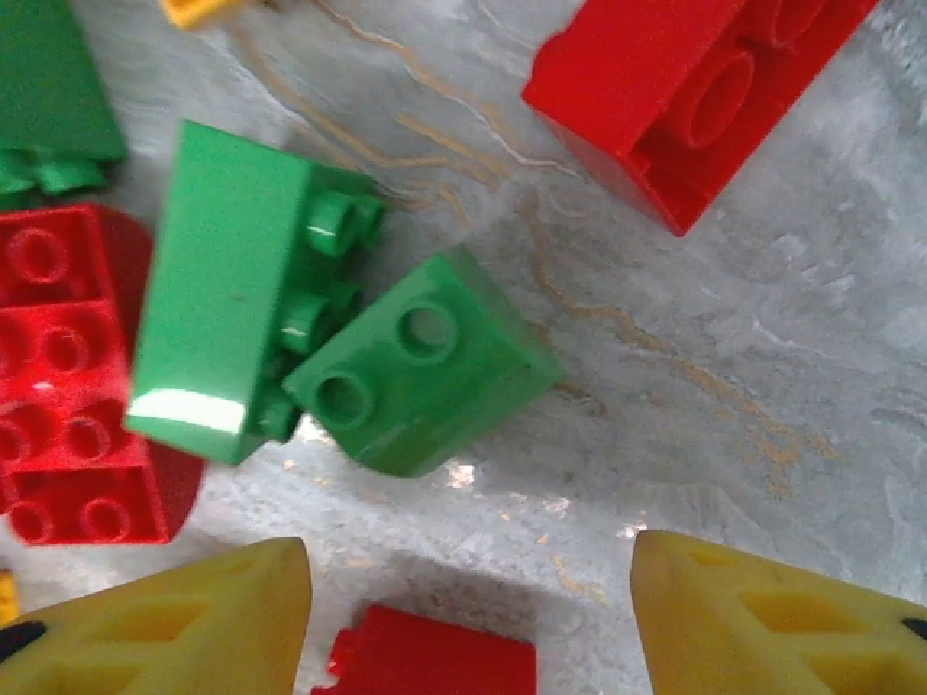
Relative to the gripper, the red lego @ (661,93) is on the right.
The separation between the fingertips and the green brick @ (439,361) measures 1.5 inches.
